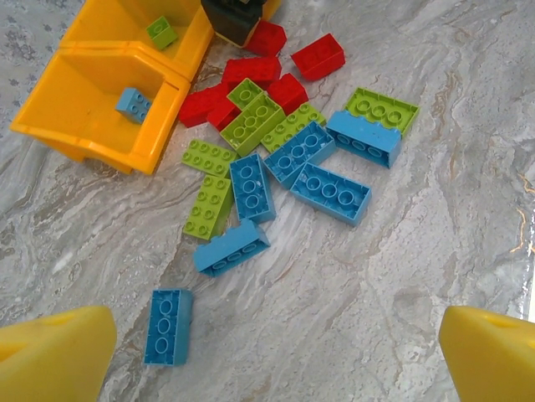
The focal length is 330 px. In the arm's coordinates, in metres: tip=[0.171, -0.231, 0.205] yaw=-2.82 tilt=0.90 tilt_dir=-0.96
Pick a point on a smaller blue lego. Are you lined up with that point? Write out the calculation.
Smaller blue lego: at (246, 240)
Where the gripper would land if it went straight down: (358, 336)
Error right in the image: about -0.083 m
Error up in the image: about 0.077 m
Image right, in the arm's axes = (cos(yaw), sin(yaw)) = (cos(-2.82), sin(-2.82)) = (-0.949, -0.316)
Image up, in the arm's axes = (-sin(yaw), cos(yaw)) = (0.316, -0.949)
Move = error right * image right + error up * image up = -0.083 * (-0.949, -0.316) + 0.077 * (0.316, -0.949) = (0.103, -0.047) m
Target = tip + move = (0.171, -0.231) + (0.103, -0.047) = (0.274, -0.278) m
Length of the move = sqrt(0.103^2 + (-0.047)^2) = 0.113 m
Lined up (within 0.02 m)? 0.113 >= 0.02, so no
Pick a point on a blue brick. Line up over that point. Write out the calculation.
Blue brick: at (168, 334)
Where the gripper would land if it went straight down: (358, 336)
Error right in the image: about -0.164 m
Error up in the image: about 0.002 m
Image right, in the arm's axes = (cos(yaw), sin(yaw)) = (cos(-2.82), sin(-2.82)) = (-0.949, -0.316)
Image up, in the arm's axes = (-sin(yaw), cos(yaw)) = (0.316, -0.949)
Move = error right * image right + error up * image up = -0.164 * (-0.949, -0.316) + 0.002 * (0.316, -0.949) = (0.156, 0.050) m
Target = tip + move = (0.171, -0.231) + (0.156, 0.050) = (0.327, -0.181) m
Length of the move = sqrt(0.156^2 + 0.050^2) = 0.164 m
Lined up to begin with (within 0.02 m)? 0.164 >= 0.02, so no
